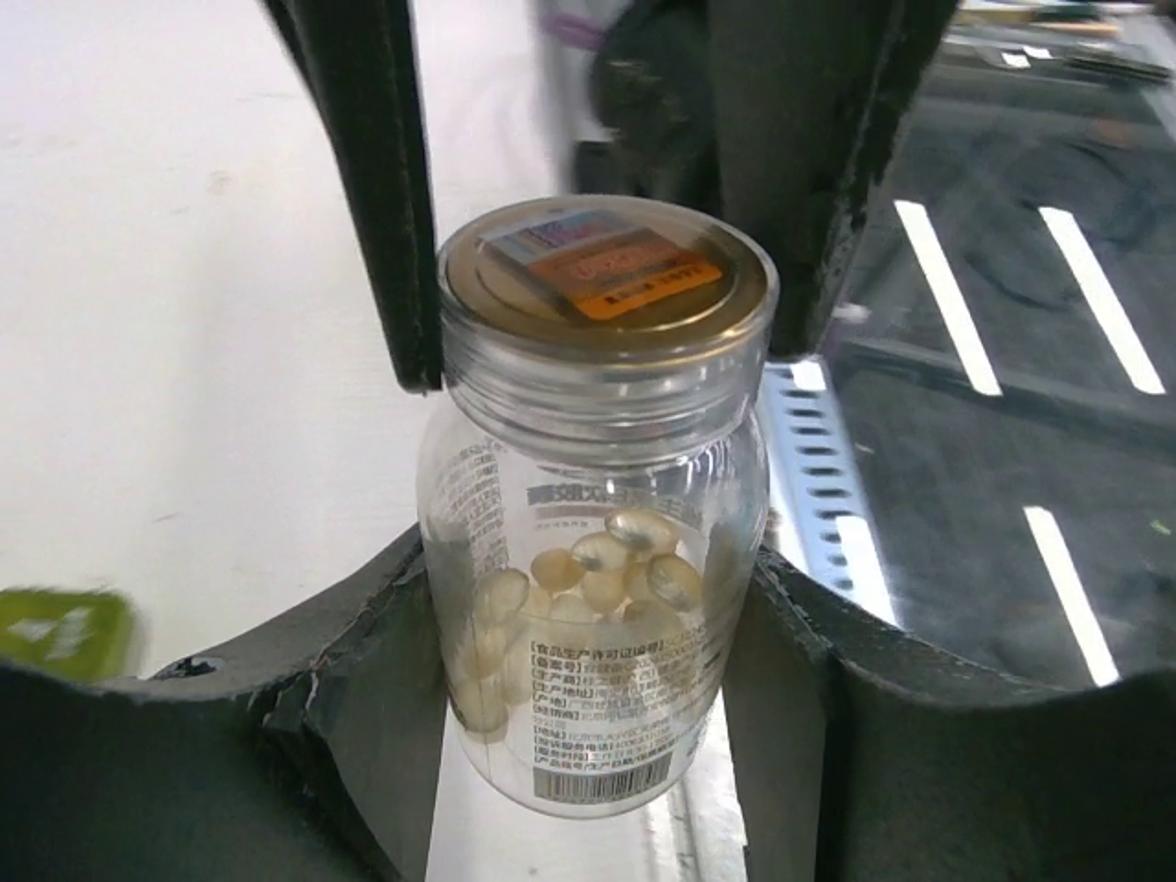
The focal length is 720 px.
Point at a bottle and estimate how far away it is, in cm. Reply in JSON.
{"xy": [594, 473], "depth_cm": 8.1}
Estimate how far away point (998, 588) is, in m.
0.330
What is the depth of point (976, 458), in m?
0.363
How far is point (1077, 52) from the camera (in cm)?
58.2
